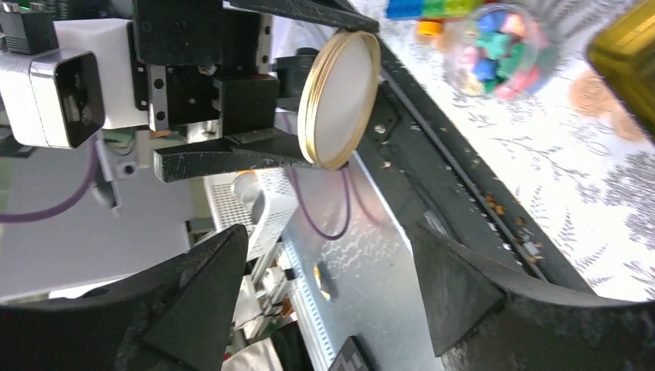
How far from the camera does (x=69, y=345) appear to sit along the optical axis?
0.053 metres

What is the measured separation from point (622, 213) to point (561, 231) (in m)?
0.049

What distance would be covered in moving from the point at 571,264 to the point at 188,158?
34.2 cm

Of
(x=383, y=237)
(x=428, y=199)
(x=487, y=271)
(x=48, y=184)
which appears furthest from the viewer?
(x=48, y=184)

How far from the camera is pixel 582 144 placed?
0.294m

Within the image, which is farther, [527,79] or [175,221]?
[175,221]

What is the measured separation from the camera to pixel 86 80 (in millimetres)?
165

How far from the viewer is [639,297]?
0.269 m

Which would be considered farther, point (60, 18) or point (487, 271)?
point (60, 18)

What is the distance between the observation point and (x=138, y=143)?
806 millimetres

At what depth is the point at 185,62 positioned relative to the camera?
0.194 meters

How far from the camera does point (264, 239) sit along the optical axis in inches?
30.12

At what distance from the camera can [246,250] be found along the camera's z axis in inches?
5.82

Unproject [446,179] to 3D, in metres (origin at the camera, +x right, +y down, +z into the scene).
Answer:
(0.145, -0.012, 0.420)

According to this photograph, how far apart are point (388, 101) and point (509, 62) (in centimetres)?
19.9

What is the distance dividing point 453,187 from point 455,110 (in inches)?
3.69

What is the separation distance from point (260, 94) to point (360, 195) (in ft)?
1.144

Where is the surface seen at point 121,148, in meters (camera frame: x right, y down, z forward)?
(-0.495, -0.098, 0.785)

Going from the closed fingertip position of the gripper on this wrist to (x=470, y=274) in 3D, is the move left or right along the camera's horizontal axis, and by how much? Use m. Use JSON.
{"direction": "right", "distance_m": 0.037}

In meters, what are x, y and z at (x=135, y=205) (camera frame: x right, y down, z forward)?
(-1.255, 0.106, 2.135)

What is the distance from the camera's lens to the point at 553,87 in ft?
1.017

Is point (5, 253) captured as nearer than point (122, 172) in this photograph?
No

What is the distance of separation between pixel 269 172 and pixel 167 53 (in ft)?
1.882

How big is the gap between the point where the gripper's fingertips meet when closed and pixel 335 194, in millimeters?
484

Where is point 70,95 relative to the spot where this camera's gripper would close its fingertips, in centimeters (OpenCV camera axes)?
(-12.0, -6.2, 0.4)

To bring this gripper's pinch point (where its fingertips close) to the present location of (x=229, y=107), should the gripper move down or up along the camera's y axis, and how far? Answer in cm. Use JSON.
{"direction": "up", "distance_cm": 7.5}

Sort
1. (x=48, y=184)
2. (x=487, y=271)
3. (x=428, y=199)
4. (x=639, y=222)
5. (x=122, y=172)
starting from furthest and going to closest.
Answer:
(x=48, y=184) > (x=122, y=172) > (x=428, y=199) > (x=639, y=222) > (x=487, y=271)
